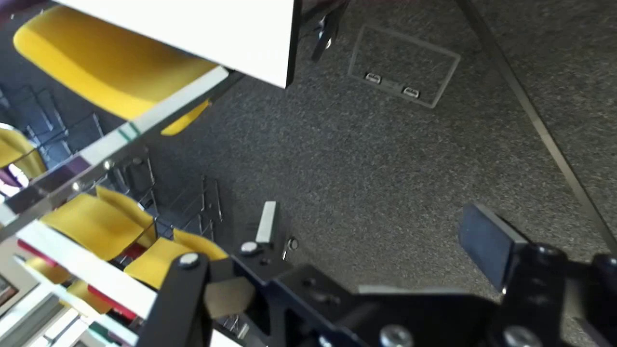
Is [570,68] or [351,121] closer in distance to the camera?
[570,68]

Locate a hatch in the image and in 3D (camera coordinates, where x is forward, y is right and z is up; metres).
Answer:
[403, 65], at (1.156, 0.351, 0.378)

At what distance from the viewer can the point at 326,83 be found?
1.34m

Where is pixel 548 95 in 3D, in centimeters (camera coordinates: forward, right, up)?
(101.4, 75.3, 23.9)

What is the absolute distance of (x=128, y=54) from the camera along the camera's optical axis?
31.45 inches

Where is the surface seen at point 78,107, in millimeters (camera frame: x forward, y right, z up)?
(2363, -1612, 472)

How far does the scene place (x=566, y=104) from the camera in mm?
1009

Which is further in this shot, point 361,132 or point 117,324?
point 117,324

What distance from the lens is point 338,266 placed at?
215.1 centimetres

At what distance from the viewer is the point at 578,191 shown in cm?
100.6

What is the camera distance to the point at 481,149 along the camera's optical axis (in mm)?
1218

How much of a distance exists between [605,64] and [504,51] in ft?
0.81

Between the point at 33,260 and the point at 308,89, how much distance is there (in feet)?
11.26

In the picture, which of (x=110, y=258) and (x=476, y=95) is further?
(x=110, y=258)

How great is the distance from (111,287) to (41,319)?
3737mm

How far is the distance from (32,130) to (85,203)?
5.710ft

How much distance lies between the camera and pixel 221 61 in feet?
1.74

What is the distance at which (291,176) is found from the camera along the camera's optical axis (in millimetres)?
1800
